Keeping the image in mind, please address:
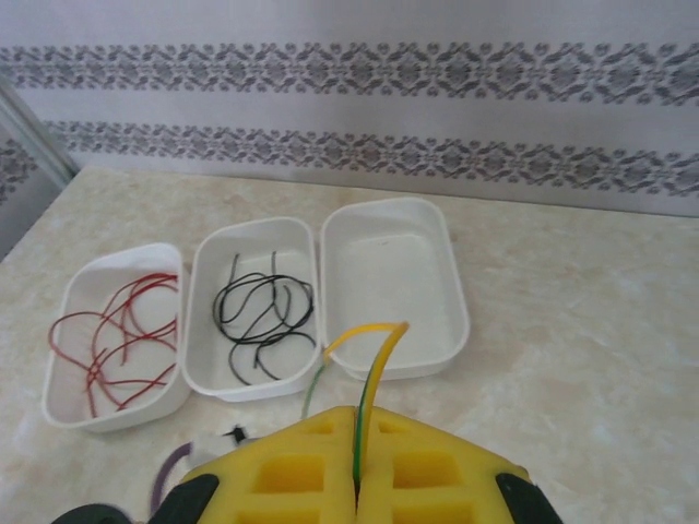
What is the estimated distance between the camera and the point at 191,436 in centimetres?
50.0

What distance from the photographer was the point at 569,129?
53.4 cm

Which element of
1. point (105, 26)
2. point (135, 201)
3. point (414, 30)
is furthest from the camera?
point (135, 201)

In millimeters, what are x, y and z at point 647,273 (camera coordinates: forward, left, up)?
(544, -380, -9)

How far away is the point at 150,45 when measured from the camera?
59.1 cm

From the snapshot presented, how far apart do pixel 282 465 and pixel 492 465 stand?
0.110ft

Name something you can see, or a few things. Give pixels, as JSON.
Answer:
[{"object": "yellow cable", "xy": [366, 328]}]

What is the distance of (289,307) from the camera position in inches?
22.92

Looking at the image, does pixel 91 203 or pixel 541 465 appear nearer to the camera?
pixel 541 465

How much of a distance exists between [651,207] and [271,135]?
561mm

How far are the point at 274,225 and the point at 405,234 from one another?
0.19 meters

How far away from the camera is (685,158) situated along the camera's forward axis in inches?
20.60

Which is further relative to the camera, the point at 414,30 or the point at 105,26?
the point at 105,26

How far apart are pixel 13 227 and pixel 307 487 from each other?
3.104ft

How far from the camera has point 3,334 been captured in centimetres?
62.7

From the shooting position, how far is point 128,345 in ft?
1.91

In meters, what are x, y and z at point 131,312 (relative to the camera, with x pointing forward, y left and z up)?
(0.612, 0.313, -0.066)

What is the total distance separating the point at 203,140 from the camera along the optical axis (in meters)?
0.71
